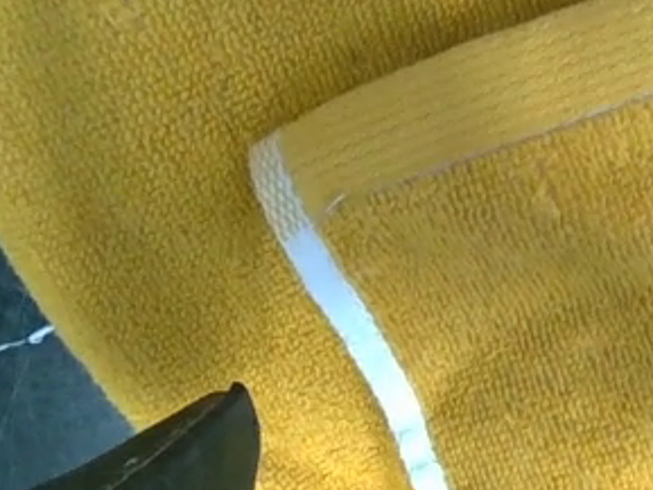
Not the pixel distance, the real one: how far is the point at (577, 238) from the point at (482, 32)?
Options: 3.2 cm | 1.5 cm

3.2 cm

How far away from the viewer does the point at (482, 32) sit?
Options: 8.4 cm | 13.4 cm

13.4 cm

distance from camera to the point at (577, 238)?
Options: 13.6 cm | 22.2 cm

13.6 cm

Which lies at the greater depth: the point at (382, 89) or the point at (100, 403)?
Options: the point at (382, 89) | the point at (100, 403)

the point at (100, 403)

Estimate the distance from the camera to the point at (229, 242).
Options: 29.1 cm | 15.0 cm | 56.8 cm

15.0 cm

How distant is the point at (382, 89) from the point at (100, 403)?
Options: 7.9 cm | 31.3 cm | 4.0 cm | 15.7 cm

7.9 cm

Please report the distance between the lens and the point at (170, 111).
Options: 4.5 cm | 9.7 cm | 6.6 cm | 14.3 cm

14.3 cm

